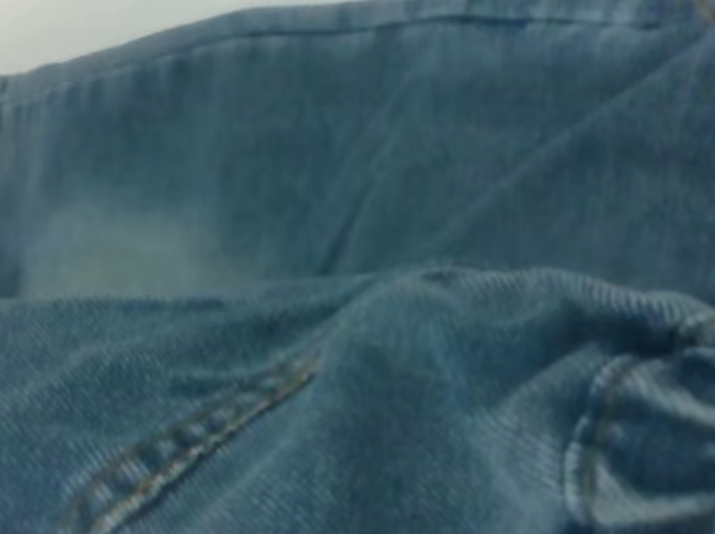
[request] For this image, determine the depth of point [667, 267].
[reply] 26.2cm
[request] Camera-to-point [413, 254] range?
[reply] 31.6cm
[request] In this image, which is closer: point [78, 201] or point [574, 173]?
[reply] point [574, 173]
[request] Tell me if point [173, 136] is beyond 17cm from the camera. Answer yes or no.
[reply] yes
[request] Tell me the distance between the camera and point [158, 8].
[reply] 45.1cm
[request] need distance point [78, 201] to point [485, 23]
[reply] 19.8cm
[request] Tell me the distance between the camera and point [485, 23].
[reply] 31.7cm
